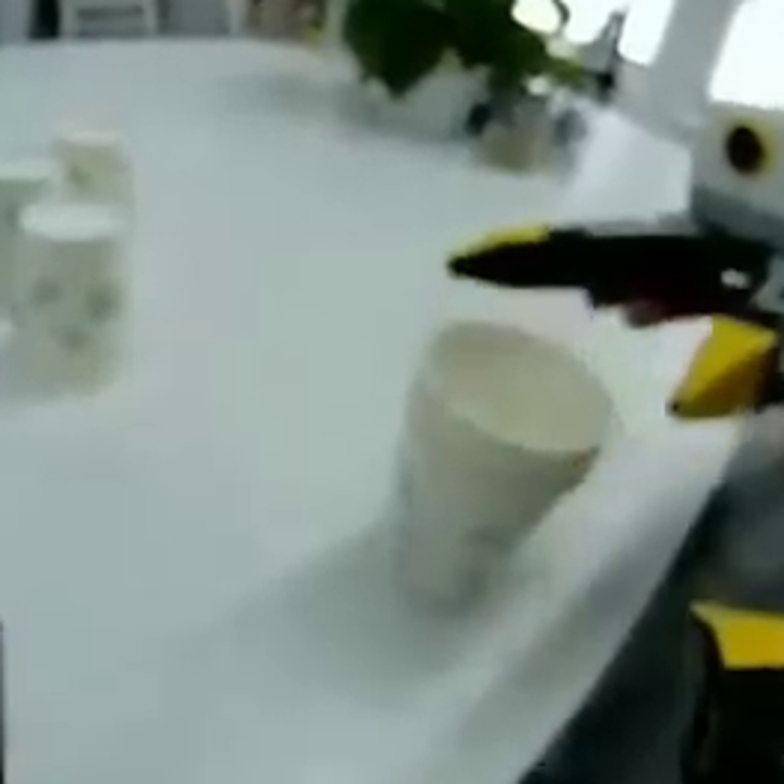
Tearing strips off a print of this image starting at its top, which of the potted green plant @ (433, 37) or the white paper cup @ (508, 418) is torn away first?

the potted green plant

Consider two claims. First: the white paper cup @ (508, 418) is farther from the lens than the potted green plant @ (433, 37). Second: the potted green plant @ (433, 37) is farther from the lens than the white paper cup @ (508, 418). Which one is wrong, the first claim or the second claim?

the first claim

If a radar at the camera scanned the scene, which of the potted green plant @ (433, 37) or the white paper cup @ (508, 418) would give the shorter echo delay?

the white paper cup

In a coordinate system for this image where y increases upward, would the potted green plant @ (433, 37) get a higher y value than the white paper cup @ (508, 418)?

yes

